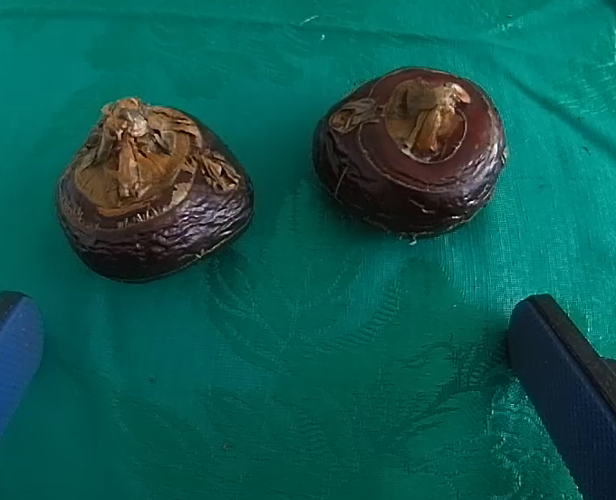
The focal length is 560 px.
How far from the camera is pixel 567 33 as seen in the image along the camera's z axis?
161 mm

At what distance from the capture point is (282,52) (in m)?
0.150

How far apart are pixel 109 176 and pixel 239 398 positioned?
0.167 ft

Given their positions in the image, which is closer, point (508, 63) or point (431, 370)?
point (431, 370)

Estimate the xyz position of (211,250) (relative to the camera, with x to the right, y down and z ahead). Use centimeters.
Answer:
(-1.9, 0.0, 10.9)

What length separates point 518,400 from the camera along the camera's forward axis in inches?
4.40

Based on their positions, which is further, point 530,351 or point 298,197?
point 298,197

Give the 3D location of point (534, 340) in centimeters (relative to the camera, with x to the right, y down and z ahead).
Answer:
(4.4, 1.9, 10.4)

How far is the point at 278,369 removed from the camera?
113 mm

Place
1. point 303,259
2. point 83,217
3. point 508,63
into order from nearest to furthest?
point 83,217 → point 303,259 → point 508,63

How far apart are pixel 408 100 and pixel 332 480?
8.1cm

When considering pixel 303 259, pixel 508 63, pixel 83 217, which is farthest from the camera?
pixel 508 63

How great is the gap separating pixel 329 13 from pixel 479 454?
0.128 meters

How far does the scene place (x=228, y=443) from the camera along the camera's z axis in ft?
0.349

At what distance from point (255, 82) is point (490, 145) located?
0.213 ft

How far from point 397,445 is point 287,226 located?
0.178ft

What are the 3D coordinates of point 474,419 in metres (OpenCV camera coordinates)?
(0.034, 0.036, 0.110)

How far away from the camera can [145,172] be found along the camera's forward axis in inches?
4.01

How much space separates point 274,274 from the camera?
0.401ft

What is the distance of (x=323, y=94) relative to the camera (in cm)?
14.4

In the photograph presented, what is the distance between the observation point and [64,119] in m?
0.137

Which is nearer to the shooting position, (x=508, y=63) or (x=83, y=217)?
(x=83, y=217)

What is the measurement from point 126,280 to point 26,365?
0.029 m
